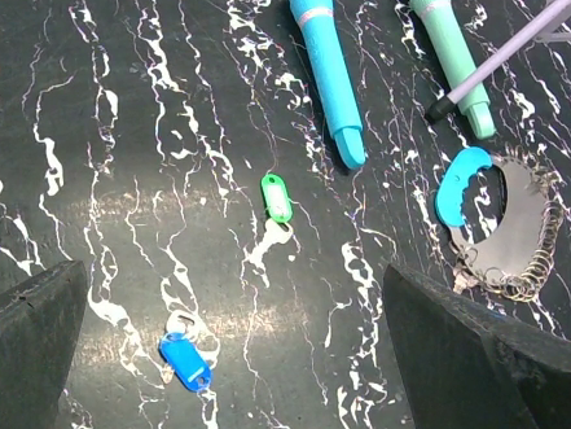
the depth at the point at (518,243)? 540 mm.
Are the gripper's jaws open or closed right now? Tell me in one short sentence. The gripper's jaws are open.
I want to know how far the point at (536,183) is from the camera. 591 mm.
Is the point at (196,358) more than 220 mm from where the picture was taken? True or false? True.
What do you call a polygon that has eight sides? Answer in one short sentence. A polygon with eight sides is called an octagon.
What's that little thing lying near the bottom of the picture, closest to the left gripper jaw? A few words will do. A blue plastic key tag
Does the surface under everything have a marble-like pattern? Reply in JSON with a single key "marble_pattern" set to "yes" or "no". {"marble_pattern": "yes"}
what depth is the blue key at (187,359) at 369 mm.
